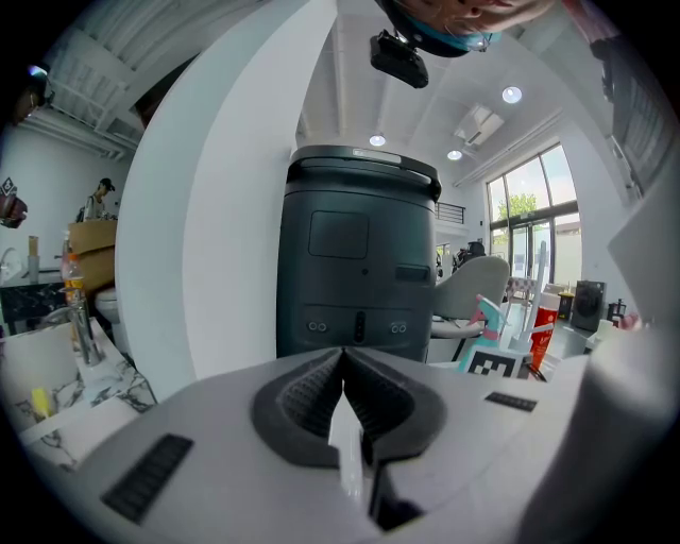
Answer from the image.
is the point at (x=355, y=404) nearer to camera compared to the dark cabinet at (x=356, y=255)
yes

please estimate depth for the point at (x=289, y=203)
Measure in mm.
I'd say 426 millimeters.

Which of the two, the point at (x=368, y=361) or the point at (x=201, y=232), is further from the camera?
The point at (x=201, y=232) is farther.

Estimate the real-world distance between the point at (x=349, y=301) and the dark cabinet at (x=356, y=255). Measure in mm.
Best guess: 122 millimeters.

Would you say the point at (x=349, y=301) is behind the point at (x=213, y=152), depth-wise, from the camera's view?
yes

